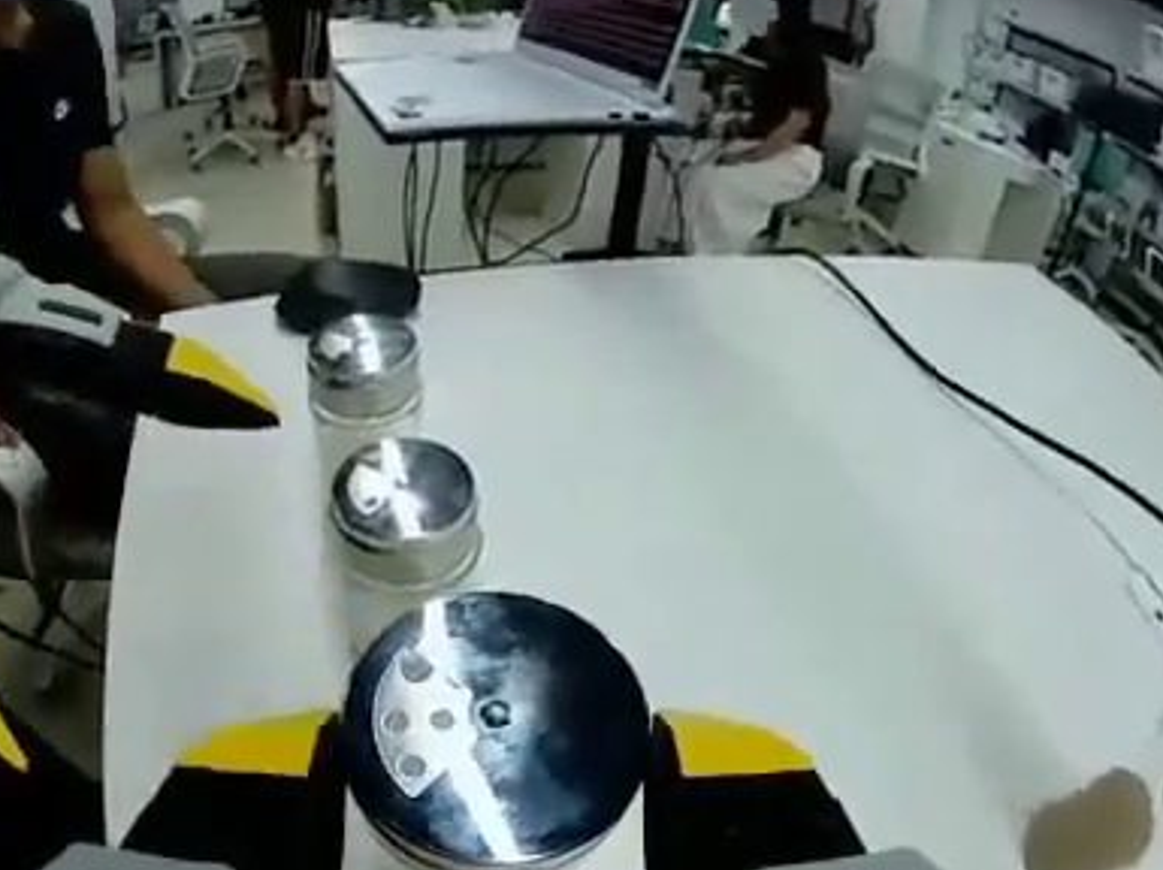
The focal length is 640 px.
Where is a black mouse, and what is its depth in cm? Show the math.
Pixel: (330, 291)
Edges: (280, 303), (417, 278)
Apparent size = sqrt((417 - 280)^2 + (303 - 278)^2) = 139 px
Actual size: about 9.8 cm
Depth = focal length * actual size / apparent size = 640 * 9.8 / 139 = 45.1 cm
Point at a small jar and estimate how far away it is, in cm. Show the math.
Pixel: (403, 509)
Edges: (338, 552), (478, 528)
Apparent size = sqrt((478 - 338)^2 + (552 - 528)^2) = 142 px
Actual size: about 4.2 cm
Depth = focal length * actual size / apparent size = 640 * 4.2 / 142 = 18.9 cm
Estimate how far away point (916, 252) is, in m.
2.632
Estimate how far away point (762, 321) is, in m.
0.466
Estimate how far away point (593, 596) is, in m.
0.265
